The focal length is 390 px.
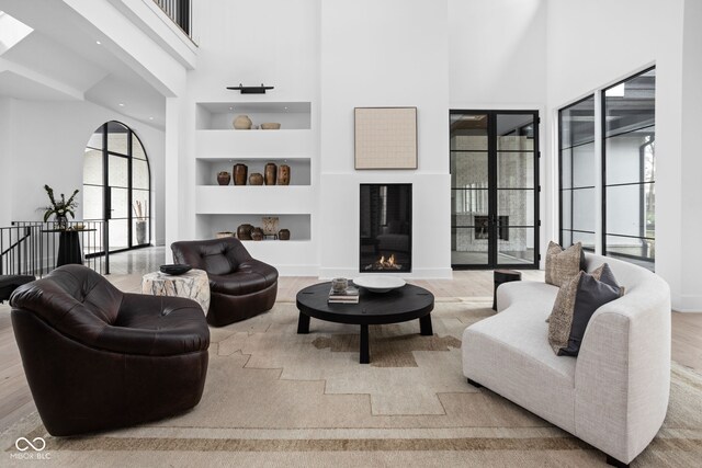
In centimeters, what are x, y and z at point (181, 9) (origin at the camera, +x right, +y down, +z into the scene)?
(-266, -353, 610)

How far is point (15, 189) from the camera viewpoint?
21.6ft

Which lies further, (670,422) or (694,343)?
(694,343)

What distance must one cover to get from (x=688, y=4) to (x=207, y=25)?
6.27m

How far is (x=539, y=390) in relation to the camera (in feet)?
6.24

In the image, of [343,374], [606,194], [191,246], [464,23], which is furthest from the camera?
[464,23]

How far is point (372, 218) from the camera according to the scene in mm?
5938

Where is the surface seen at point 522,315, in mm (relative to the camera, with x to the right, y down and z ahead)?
(1107, 524, 2506)

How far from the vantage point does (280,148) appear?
6.28 metres

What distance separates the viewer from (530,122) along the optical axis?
6.66 metres

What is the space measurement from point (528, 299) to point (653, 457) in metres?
1.38

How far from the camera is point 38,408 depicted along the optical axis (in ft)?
5.84

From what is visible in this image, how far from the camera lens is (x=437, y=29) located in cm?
589

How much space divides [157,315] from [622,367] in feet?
8.21

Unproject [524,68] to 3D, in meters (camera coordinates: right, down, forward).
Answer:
(2.91, -2.78, 6.51)

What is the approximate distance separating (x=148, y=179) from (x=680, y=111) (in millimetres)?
11229

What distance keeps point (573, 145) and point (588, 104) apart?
64 centimetres

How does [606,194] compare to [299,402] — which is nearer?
[299,402]

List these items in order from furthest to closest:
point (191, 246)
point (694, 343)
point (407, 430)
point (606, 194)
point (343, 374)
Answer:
point (606, 194)
point (191, 246)
point (694, 343)
point (343, 374)
point (407, 430)

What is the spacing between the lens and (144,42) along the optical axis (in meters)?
5.08

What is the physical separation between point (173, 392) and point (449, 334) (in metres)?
2.17

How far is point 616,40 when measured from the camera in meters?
4.91
